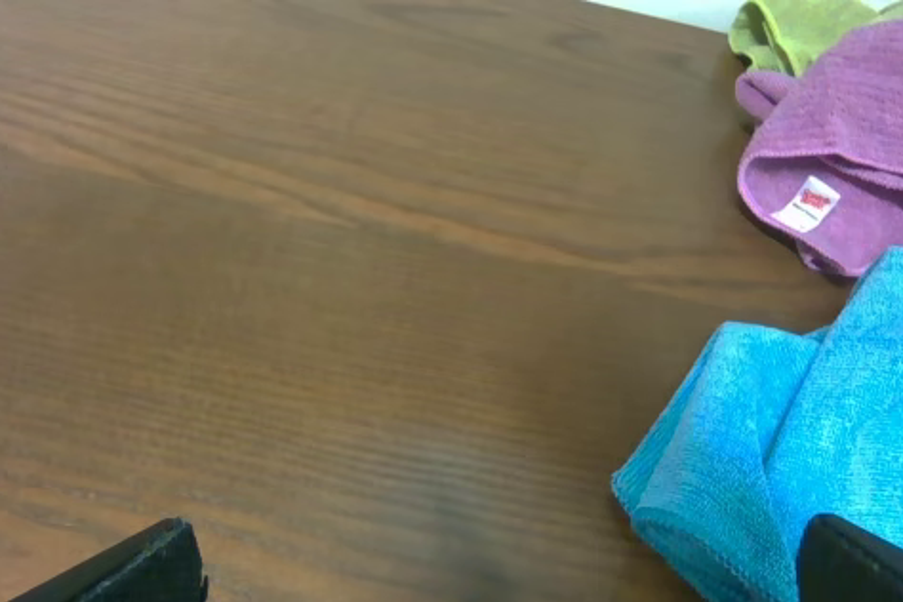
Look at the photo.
Is the cloth at pixel (858, 420) beyond where the jaws end up after a 0.2 m advance along their pointing direction? Yes or no?
Answer:
no
Give me the side offset to the cloth at pixel (858, 420), measured from the fingertips.
Answer:
right by 0.129 m
